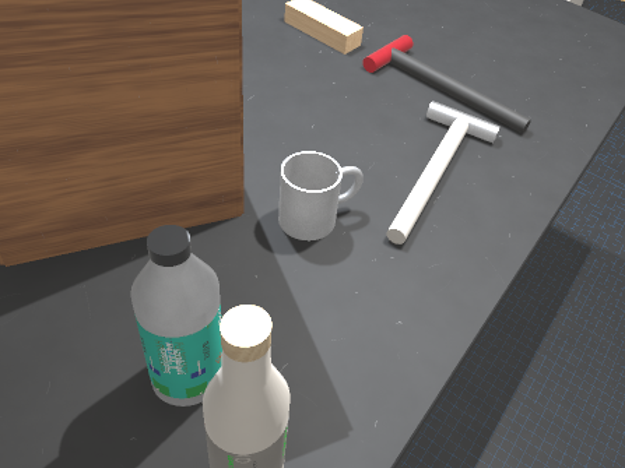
estimated depth of the block at pixel (323, 24) (cm): 100.5
the hammer at pixel (442, 83) → the mug at pixel (312, 206) length (cm): 39.8
pixel (39, 257) observed depth (cm): 68.1
camera proximity the mug at pixel (312, 206) vs the hammer at pixel (442, 83): mug
depth to the bottle at pixel (246, 412) (cm): 40.6
pixel (457, 145) distance to camera (cm): 84.5
depth to pixel (610, 116) (cm): 95.8
